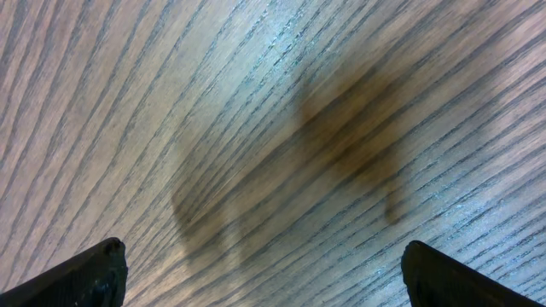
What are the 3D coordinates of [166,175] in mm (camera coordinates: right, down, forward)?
(-47, 10, 125)

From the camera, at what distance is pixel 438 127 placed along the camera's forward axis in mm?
97

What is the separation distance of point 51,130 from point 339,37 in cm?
13.8

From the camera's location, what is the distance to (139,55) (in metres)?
0.113

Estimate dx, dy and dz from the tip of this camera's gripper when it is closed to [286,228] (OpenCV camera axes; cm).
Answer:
(0.7, -0.2, 2.5)

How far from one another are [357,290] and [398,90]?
0.086m

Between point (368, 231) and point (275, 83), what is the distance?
70mm

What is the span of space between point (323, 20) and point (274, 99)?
0.032m

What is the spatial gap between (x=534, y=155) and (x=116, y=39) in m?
0.161

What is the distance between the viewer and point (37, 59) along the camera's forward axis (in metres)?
0.123

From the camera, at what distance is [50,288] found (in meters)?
0.061

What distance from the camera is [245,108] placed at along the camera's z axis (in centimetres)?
10.9

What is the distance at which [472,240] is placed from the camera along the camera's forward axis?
0.343ft

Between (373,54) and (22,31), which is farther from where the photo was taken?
(22,31)

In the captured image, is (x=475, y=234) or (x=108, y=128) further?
(x=108, y=128)

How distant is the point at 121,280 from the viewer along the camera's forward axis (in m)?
0.091

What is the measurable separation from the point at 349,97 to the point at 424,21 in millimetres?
33

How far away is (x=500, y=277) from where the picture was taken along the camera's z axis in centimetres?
10.6

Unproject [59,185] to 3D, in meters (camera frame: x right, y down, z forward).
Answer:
(-0.108, 0.017, 0.140)

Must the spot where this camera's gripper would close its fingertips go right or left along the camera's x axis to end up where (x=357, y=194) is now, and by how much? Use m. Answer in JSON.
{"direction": "right", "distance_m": 0.035}

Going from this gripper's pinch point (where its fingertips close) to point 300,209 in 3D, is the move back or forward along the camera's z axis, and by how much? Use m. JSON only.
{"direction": "forward", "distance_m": 0.021}

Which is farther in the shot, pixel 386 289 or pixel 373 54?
pixel 386 289

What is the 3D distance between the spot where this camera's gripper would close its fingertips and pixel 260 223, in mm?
27

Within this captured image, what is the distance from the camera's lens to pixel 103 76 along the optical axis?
0.389 ft

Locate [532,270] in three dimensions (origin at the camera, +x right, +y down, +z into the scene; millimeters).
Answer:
(98, 44, 103)
